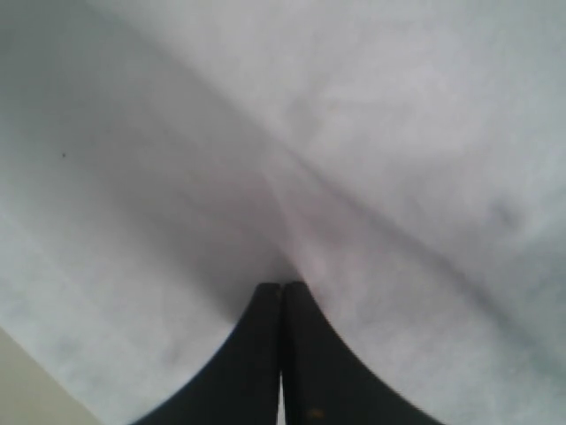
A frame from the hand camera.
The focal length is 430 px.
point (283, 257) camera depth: 12 cm.
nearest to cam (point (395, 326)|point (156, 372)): Point (395, 326).
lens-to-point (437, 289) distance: 11 cm.
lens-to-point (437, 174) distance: 10 cm.
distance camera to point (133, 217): 13 cm.
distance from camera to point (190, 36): 11 cm.
